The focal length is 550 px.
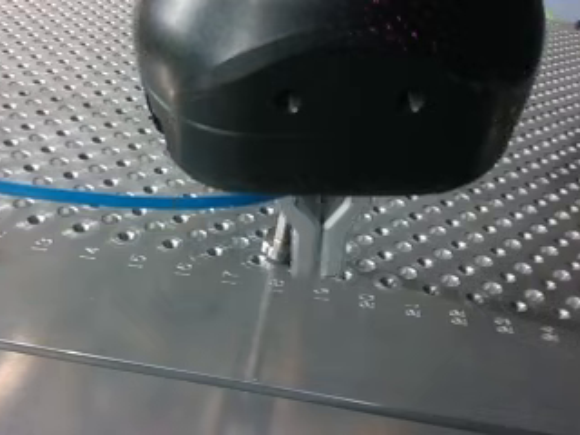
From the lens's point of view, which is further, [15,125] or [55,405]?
[15,125]

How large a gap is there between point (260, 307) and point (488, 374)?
92mm

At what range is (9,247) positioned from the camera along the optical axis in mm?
227

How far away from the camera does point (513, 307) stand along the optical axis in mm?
252

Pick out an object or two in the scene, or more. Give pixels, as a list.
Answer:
- blue cable (67, 193)

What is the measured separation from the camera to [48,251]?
22.9 centimetres

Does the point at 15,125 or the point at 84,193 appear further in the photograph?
the point at 15,125

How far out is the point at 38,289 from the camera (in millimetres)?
210

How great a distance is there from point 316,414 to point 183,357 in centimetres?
5.1

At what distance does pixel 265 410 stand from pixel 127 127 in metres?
0.207

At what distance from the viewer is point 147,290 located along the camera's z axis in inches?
8.65

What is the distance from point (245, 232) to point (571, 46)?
1.933 ft

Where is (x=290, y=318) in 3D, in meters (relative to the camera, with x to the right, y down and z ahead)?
(0.000, 0.041, 0.221)

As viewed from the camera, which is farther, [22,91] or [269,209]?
[22,91]

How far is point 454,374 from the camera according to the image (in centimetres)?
21.2

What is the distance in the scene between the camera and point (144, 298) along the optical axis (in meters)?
0.216

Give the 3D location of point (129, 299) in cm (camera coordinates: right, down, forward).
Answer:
(-6.3, 3.2, 21.4)

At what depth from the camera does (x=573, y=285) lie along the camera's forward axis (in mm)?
273
